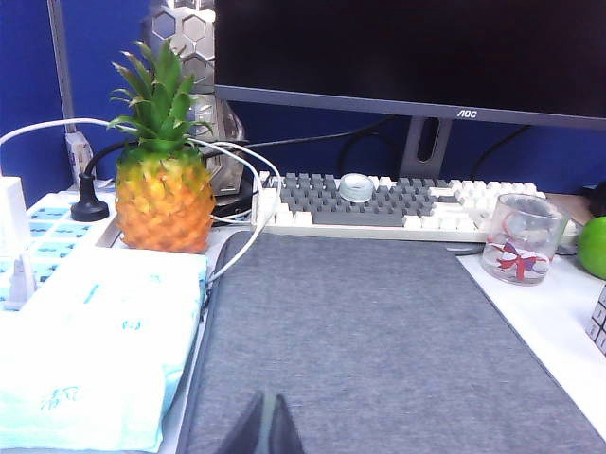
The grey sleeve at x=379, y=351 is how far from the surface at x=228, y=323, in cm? I'd say 12.4 centimetres.
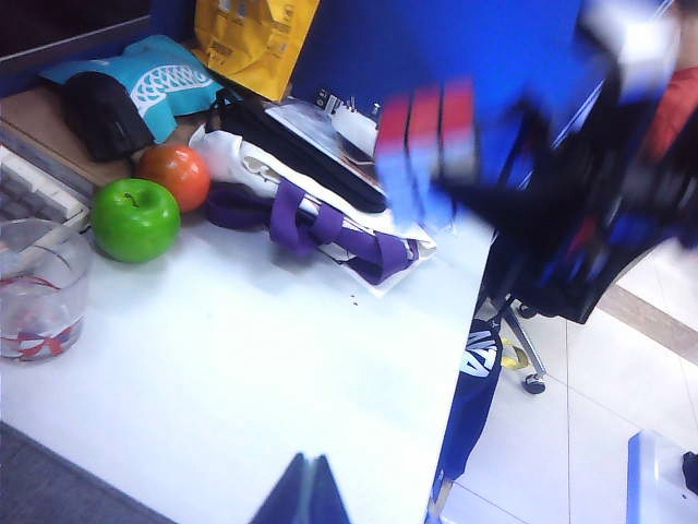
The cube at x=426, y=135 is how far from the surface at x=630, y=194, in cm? I'd say 13.0 centimetres.
